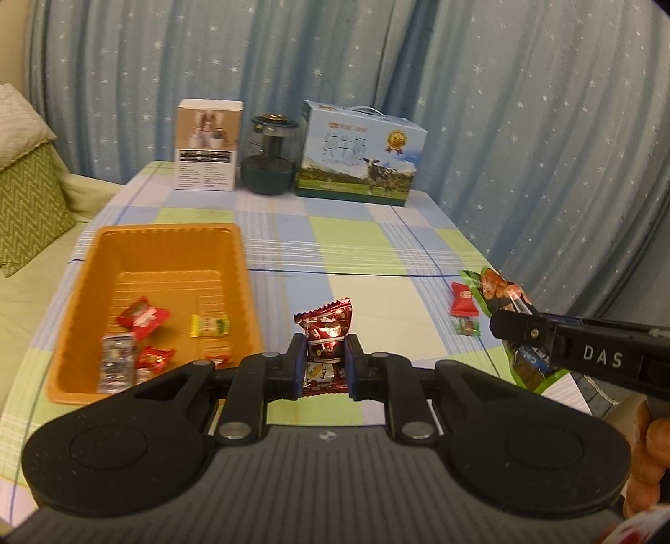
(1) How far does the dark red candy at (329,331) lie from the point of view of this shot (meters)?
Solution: 0.154 m.
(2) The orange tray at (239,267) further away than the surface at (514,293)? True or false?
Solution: True.
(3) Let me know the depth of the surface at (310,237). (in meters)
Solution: 0.565 m.
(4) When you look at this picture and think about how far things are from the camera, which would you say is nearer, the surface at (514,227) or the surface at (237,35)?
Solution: The surface at (237,35).
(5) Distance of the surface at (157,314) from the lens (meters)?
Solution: 0.317 m.
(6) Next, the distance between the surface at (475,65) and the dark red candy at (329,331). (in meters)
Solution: 0.916 m.
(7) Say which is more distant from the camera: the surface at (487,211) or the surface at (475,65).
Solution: The surface at (487,211).
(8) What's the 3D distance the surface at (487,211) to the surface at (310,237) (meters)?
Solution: 0.694 m.
